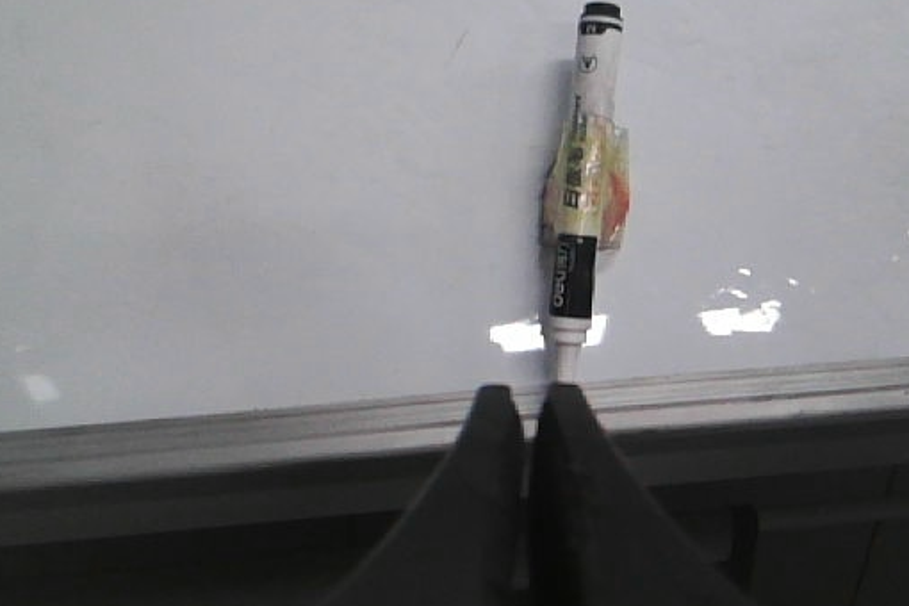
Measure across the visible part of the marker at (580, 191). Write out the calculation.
Physical span: about 1.5 cm
Edge pixels: (560, 189), (607, 194)
Span in pixels = sqrt((607 - 560)^2 + (194 - 189)^2) = 47 px
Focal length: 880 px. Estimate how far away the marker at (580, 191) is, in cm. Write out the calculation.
Depth = focal length * physical span / span in pixels = 880 * 1.5 / 47 = 28.1 cm
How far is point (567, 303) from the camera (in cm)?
28.7
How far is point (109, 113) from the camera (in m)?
0.30
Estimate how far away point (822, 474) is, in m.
0.39
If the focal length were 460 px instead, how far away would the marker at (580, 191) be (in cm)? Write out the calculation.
Depth = focal length * physical span / span in pixels = 460 * 1.5 / 47 = 14.7 cm
